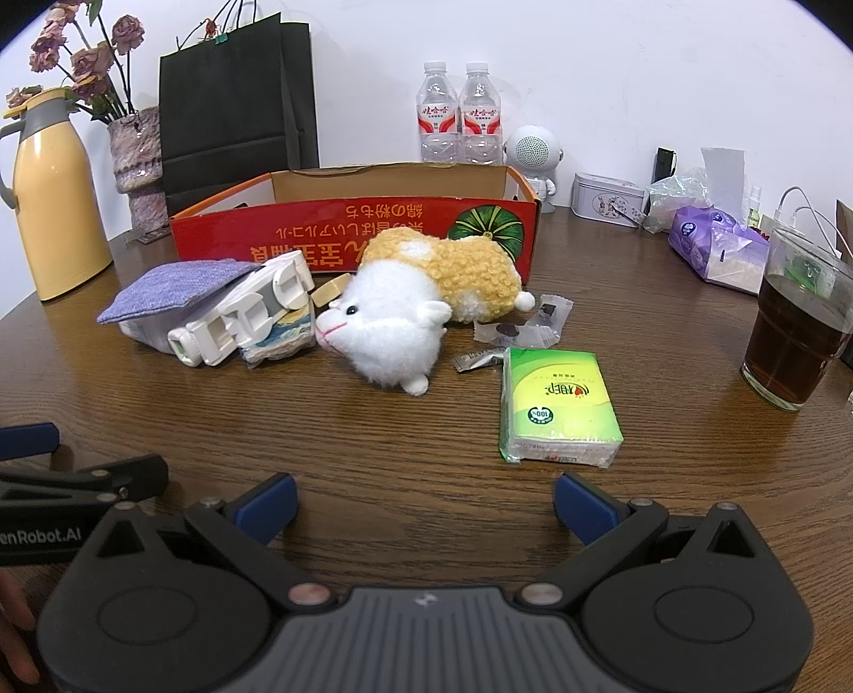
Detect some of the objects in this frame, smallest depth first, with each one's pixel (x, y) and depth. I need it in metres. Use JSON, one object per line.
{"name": "green tissue packet", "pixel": [556, 407], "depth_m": 0.167}
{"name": "plush sheep toy", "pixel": [388, 321], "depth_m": 0.183}
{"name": "purple fabric pouch", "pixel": [164, 288], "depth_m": 0.211}
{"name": "red cardboard box", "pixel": [330, 215], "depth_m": 0.282}
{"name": "purple tissue pack", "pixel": [722, 251], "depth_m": 0.325}
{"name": "black paper bag", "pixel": [240, 107], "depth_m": 0.424}
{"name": "clear plastic water bottle", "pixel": [437, 102], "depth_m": 0.467}
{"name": "white robot speaker", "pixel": [533, 151], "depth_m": 0.475}
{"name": "clear plastic water bottle", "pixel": [482, 143], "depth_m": 0.492}
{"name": "white tin box", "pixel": [592, 195], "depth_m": 0.498}

